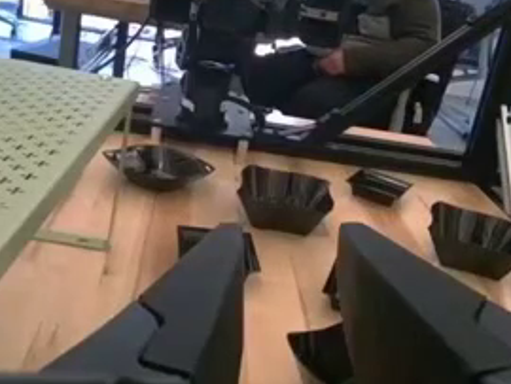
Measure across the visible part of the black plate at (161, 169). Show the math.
True span ≈ 9.4 cm
Edge pixels: (118, 168), (212, 168)
Apparent span = 212 - 118 = 94 px
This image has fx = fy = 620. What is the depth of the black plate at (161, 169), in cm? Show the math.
Depth = focal length × true span / apparent span = 620 × 9.4 / 94 = 62.0 cm
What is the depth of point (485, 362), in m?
0.060
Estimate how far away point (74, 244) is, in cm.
47.9
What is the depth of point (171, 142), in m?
0.742
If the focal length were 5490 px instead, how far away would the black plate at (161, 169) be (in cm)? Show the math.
Depth = focal length × true span / apparent span = 5490 × 9.4 / 94 = 549.0 cm
